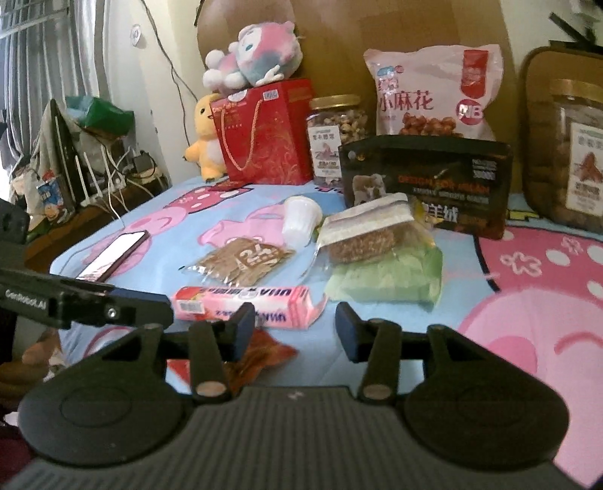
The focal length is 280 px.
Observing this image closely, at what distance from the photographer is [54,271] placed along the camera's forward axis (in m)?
0.401

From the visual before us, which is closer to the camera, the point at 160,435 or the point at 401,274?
the point at 160,435

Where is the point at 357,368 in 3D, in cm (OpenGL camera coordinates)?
(3.8, -7.4, -15.0)

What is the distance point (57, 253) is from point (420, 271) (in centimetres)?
87.4

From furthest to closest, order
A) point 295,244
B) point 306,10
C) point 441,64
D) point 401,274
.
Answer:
point 306,10
point 441,64
point 295,244
point 401,274

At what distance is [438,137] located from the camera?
33.2cm

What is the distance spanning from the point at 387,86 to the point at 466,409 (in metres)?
0.458

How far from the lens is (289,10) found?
455 millimetres

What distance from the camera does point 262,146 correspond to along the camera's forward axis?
0.519 meters

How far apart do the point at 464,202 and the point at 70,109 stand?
118.0cm

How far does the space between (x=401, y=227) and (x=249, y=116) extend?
414mm

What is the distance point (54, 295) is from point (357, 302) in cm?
19.8

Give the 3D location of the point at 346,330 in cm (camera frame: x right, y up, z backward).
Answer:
(2.2, -3.6, -10.9)

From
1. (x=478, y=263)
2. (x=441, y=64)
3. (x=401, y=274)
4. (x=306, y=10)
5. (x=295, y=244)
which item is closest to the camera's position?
(x=401, y=274)

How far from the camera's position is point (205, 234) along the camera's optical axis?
0.379 m

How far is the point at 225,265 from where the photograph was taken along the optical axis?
0.273m

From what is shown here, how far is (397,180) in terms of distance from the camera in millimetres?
288

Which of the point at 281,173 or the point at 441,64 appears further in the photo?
the point at 281,173

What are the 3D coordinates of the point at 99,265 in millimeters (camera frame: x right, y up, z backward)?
(-298, -37, -357)

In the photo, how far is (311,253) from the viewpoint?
0.281 metres

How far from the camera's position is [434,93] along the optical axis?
0.338 meters

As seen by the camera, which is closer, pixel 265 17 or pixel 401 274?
pixel 401 274

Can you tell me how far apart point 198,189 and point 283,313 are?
1.764 ft
